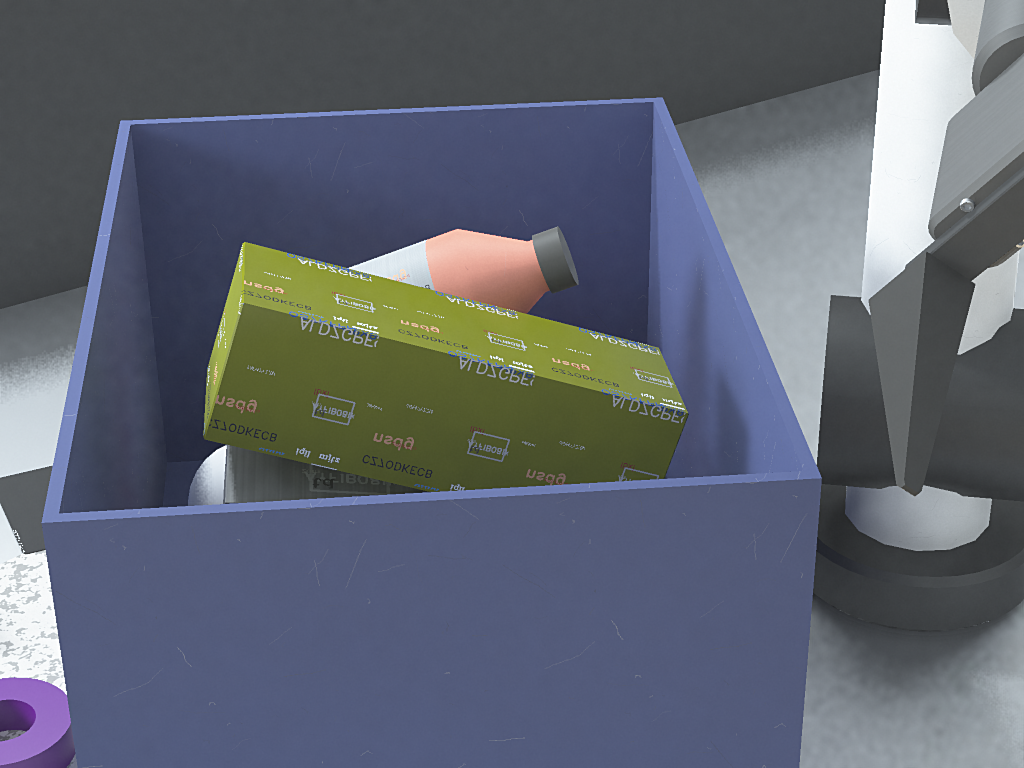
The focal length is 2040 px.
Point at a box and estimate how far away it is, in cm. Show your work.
Pixel: (429, 384)
Edges: (216, 338), (672, 454)
Size in pixels = √((672 - 216)² + (454 - 338)²) = 471 px
Real size ≈ 20.8 cm
Distance = focal length × real size / size in pixels = 2040 × 20.8 / 471 = 90.1 cm
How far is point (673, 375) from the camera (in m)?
1.12
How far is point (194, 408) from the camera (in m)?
1.21
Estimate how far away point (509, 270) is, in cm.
97.6
